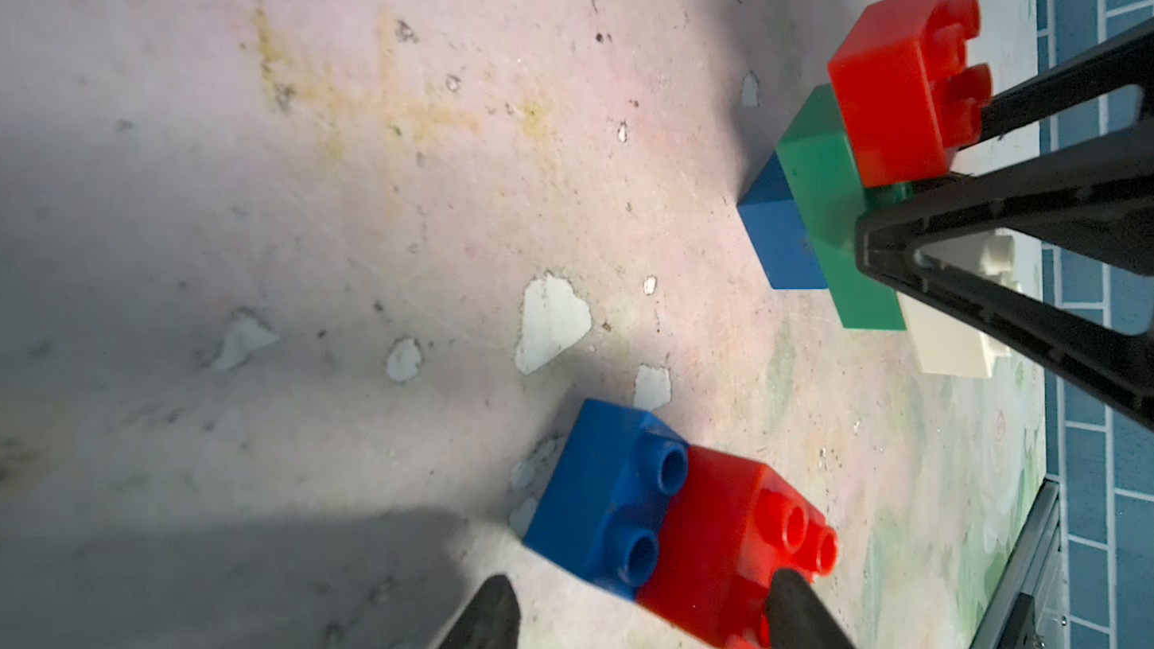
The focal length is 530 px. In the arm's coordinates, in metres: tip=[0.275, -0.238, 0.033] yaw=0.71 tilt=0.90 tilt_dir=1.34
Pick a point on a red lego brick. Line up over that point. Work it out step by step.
Red lego brick: at (744, 528)
Where the gripper would land: (635, 575)
Offset right in the picture ≈ 0.014 m
Offset up in the picture ≈ 0.007 m
Picture right, in the arm's axes = (cos(yaw), sin(yaw)) = (cos(0.71), sin(0.71)) = (0.758, 0.652)
Picture up, in the arm's axes = (-sin(yaw), cos(yaw)) = (-0.652, 0.758)
Move = offset right × picture right + offset up × picture up = 0.014 × (0.758, 0.652) + 0.007 × (-0.652, 0.758) = (0.006, 0.014) m
Goal = tip + move = (0.275, -0.238) + (0.006, 0.014) = (0.281, -0.224) m
Length of the move = √(0.006² + 0.014²) = 0.015 m
Lined up to begin with (within 0.02 m)? 0.015 < 0.02, so yes
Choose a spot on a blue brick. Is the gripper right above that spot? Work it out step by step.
Blue brick: at (622, 468)
Where the gripper would land: (635, 575)
Offset right in the picture ≈ 0.001 m
Offset up in the picture ≈ 0.016 m
Picture right, in the arm's axes = (cos(yaw), sin(yaw)) = (cos(0.71), sin(0.71)) = (0.758, 0.652)
Picture up, in the arm's axes = (-sin(yaw), cos(yaw)) = (-0.652, 0.758)
Move = offset right × picture right + offset up × picture up = 0.001 × (0.758, 0.652) + 0.016 × (-0.652, 0.758) = (-0.010, 0.013) m
Goal = tip + move = (0.275, -0.238) + (-0.010, 0.013) = (0.265, -0.225) m
Length of the move = √((-0.010)² + 0.013²) = 0.016 m
Lined up (within 0.02 m)? 0.016 < 0.02, so yes
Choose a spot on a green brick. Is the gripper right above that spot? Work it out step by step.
Green brick: at (813, 147)
Where the gripper would land: (635, 575)
Offset right in the picture ≈ 0.054 m
Offset up in the picture ≈ 0.079 m
Picture right, in the arm's axes = (cos(yaw), sin(yaw)) = (cos(0.71), sin(0.71)) = (0.758, 0.652)
Picture up, in the arm's axes = (-sin(yaw), cos(yaw)) = (-0.652, 0.758)
Move = offset right × picture right + offset up × picture up = 0.054 × (0.758, 0.652) + 0.079 × (-0.652, 0.758) = (-0.011, 0.095) m
Goal = tip + move = (0.275, -0.238) + (-0.011, 0.095) = (0.264, -0.143) m
Length of the move = √((-0.011)² + 0.095²) = 0.096 m
Lined up (within 0.02 m)? 0.096 ≥ 0.02, so no
